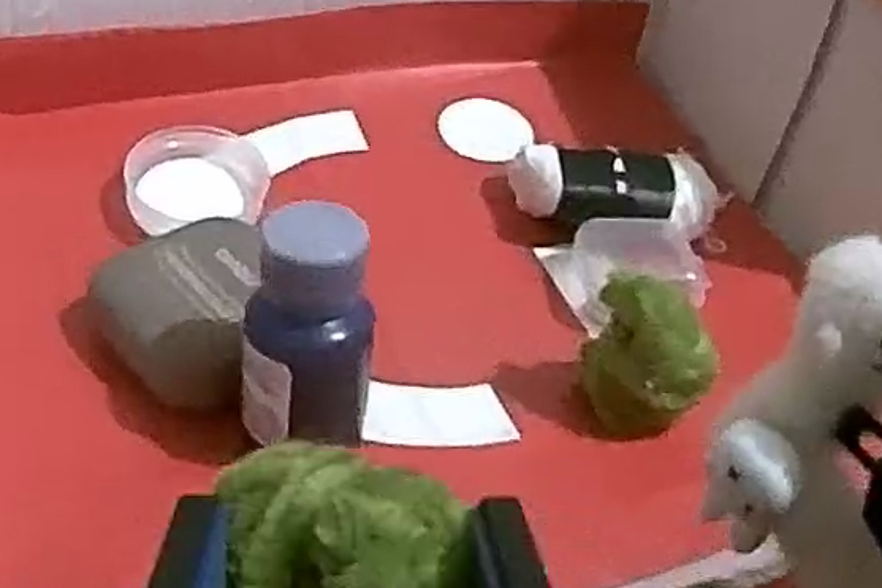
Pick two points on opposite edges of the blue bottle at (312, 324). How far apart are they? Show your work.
Real size ≈ 2.7 cm
Opposite edges: (241, 324), (374, 324)
Size in pixels = 374 - 241 = 133 px
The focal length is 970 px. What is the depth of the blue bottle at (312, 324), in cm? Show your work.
Distance = focal length × real size / size in pixels = 970 × 2.7 / 133 = 19.7 cm
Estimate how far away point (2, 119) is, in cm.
29.4
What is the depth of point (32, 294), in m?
0.245
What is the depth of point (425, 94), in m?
0.332
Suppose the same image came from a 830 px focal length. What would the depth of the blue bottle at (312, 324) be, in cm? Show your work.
Distance = focal length × real size / size in pixels = 830 × 2.7 / 133 = 16.8 cm
